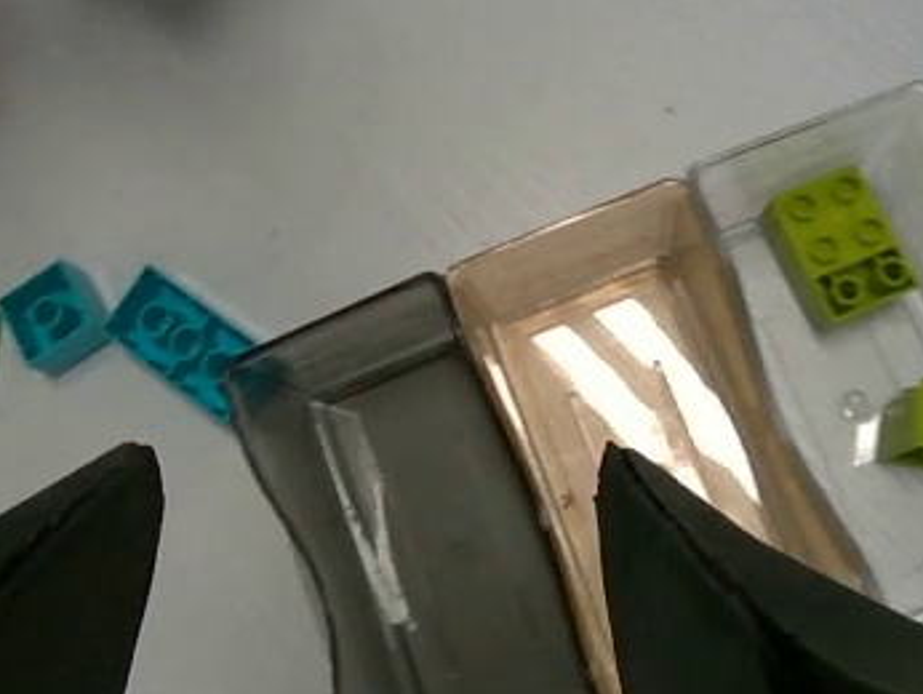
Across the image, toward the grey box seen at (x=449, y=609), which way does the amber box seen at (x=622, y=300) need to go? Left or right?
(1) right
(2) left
2
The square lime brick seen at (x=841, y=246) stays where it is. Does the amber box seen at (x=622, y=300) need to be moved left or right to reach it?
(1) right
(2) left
1
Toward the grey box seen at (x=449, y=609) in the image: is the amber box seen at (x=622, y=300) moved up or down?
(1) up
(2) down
2
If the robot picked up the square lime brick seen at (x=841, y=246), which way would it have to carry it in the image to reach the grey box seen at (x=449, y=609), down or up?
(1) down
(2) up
1
